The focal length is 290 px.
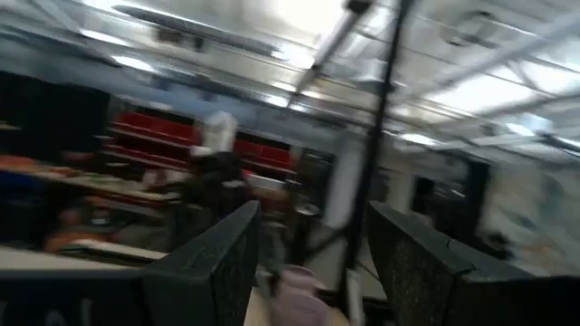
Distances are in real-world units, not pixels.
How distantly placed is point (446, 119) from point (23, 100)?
539.6 cm

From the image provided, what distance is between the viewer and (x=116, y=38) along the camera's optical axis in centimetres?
409.8

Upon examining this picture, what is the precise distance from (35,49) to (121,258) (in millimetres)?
4879

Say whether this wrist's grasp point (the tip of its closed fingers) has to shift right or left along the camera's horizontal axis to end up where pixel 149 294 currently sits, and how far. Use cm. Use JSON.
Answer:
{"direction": "left", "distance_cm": 2.8}

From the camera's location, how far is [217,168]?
63.6cm

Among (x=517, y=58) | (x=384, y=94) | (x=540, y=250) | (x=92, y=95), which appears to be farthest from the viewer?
(x=92, y=95)

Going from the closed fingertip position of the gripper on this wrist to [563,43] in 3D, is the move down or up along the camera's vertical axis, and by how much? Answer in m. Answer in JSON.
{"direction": "up", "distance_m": 1.095}

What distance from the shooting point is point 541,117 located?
3.58 m

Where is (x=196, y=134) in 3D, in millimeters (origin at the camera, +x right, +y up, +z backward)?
(-1172, 385, -3588)

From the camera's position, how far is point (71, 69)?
420.1cm

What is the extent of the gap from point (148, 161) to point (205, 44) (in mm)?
1835

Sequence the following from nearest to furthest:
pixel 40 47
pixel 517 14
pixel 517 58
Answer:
pixel 517 14, pixel 517 58, pixel 40 47

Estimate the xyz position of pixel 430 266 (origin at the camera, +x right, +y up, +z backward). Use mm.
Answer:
(32, -23, -68)

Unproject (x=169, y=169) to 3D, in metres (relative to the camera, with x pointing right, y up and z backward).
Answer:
(-1.275, -0.041, -3.058)

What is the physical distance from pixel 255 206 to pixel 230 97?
4.81 metres

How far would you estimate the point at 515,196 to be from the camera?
1.81 metres

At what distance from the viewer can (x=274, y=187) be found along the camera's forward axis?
3222 millimetres

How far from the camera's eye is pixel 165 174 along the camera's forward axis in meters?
2.97

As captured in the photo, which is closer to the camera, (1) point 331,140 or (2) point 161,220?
(2) point 161,220

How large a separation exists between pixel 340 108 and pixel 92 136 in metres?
3.51

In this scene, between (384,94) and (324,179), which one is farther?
(324,179)

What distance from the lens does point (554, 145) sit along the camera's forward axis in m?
3.67

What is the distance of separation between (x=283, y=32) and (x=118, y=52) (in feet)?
8.42

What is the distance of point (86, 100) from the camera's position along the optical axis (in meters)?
3.48

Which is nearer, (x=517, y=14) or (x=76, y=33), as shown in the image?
(x=517, y=14)

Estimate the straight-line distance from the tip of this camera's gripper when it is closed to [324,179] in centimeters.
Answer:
473.7

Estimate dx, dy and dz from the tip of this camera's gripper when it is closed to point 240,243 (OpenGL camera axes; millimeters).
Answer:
(-24, -1, 32)
